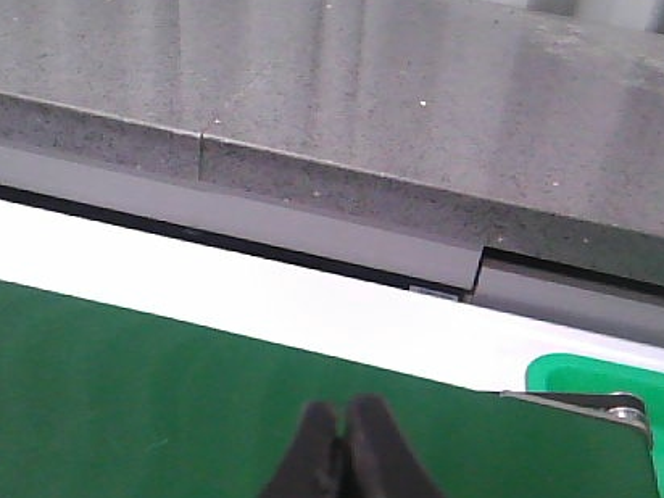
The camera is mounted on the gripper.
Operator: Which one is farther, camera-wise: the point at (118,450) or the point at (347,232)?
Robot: That's the point at (347,232).
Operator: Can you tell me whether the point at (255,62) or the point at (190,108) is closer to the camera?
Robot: The point at (190,108) is nearer.
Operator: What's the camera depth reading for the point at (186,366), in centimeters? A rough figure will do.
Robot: It's 39 centimetres away.
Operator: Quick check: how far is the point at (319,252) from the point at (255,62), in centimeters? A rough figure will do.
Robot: 20 centimetres
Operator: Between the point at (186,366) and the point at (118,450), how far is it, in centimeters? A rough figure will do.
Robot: About 6 centimetres, straight-line.
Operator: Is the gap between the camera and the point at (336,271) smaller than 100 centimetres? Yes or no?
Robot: yes
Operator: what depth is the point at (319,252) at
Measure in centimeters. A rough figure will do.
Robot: Its depth is about 59 centimetres.
